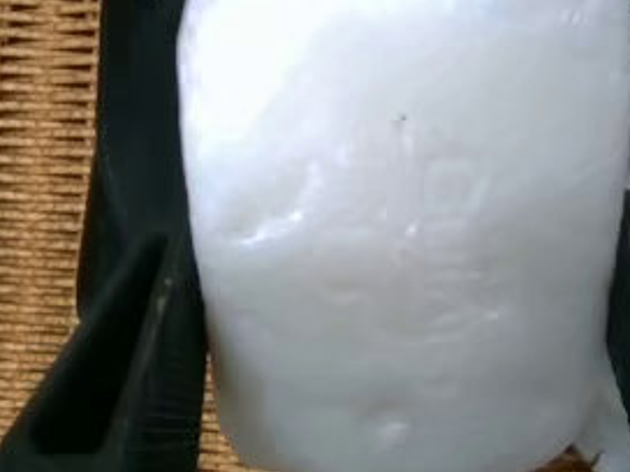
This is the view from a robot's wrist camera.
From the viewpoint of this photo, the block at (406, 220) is 10 cm away.
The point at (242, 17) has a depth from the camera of 10 cm.
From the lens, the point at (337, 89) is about 9 cm away.
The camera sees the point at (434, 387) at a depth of 11 cm.
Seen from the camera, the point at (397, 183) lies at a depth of 10 cm.
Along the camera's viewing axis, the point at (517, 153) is 10 cm out.
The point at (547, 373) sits 11 cm from the camera.
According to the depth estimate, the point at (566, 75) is 9 cm from the camera.
